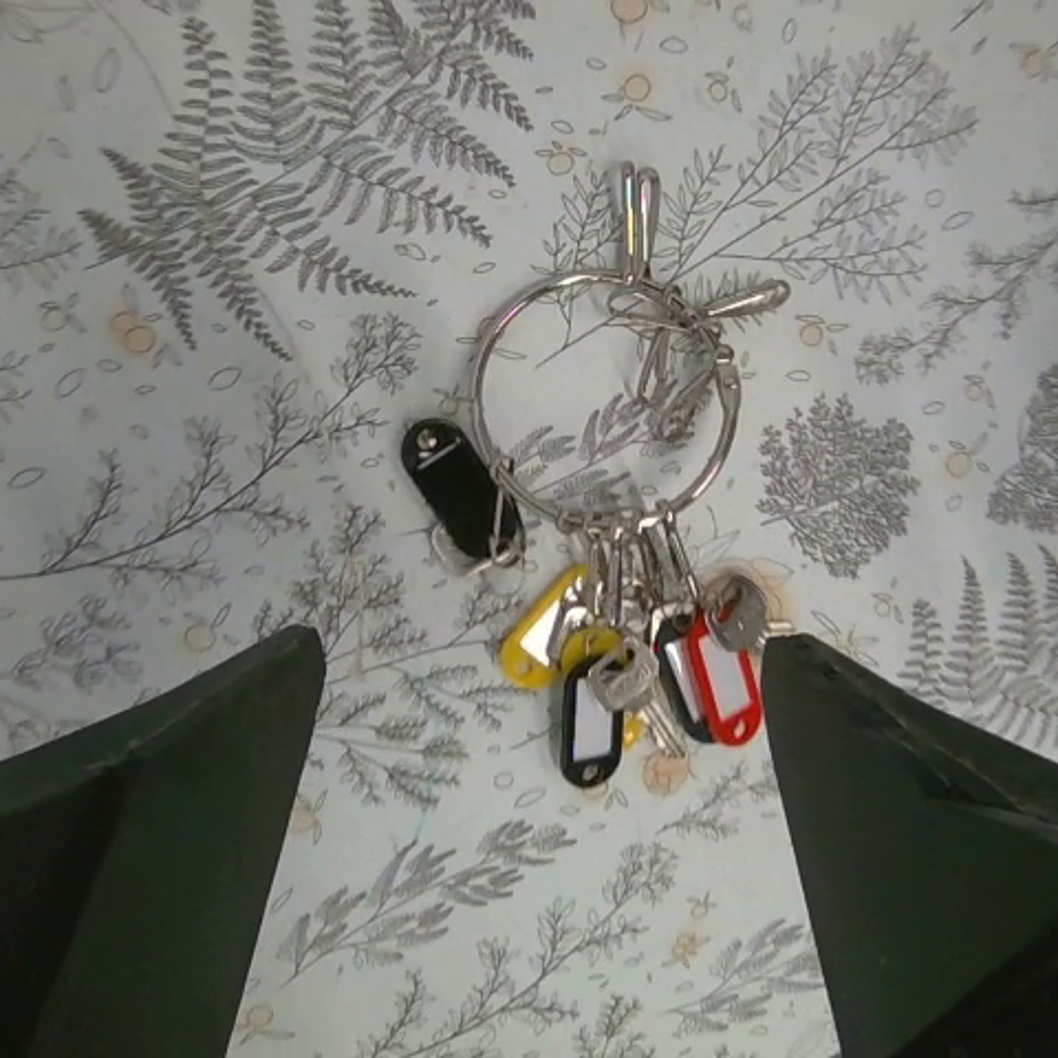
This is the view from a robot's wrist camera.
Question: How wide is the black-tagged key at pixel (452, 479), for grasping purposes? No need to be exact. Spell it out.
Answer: Two centimetres.

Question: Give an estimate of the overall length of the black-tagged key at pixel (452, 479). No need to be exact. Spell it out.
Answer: Five centimetres.

